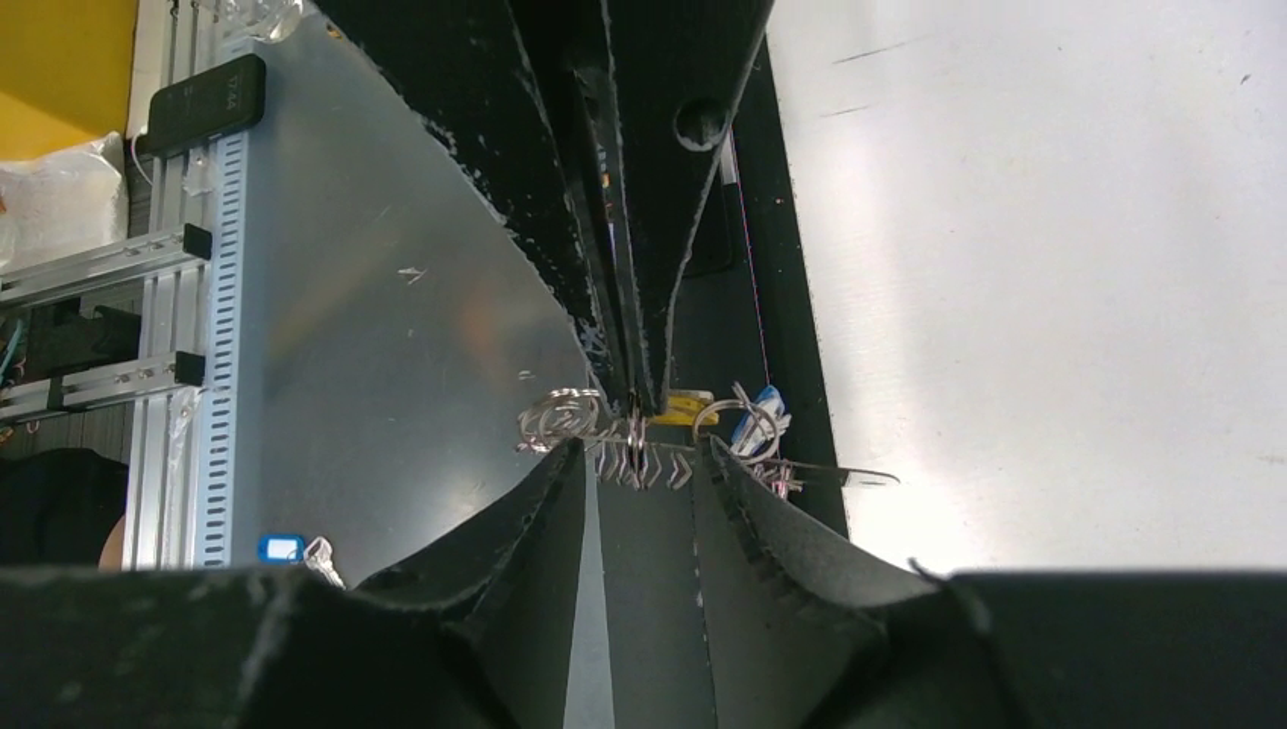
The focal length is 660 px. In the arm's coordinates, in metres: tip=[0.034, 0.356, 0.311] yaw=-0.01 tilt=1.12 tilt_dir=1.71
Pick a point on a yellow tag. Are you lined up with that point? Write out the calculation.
Yellow tag: pixel (686, 407)
Going straight down, the gripper lands at: (780, 493)
Offset right in the picture ≈ 0.004 m
Offset up in the picture ≈ 0.013 m
Picture right, in the arm's axes = (cos(yaw), sin(yaw)) = (cos(-0.01), sin(-0.01)) = (1.000, -0.010)
Picture up, in the arm's axes = (-sin(yaw), cos(yaw)) = (0.010, 1.000)
Move = offset right × picture right + offset up × picture up = 0.004 × (1.000, -0.010) + 0.013 × (0.010, 1.000) = (0.004, 0.013) m
Goal = tip + move = (0.034, 0.356) + (0.004, 0.013) = (0.038, 0.369) m
Distance to move = √(0.004² + 0.013²) = 0.014 m
Lined up (within 0.02 m)? 0.014 < 0.02, so yes
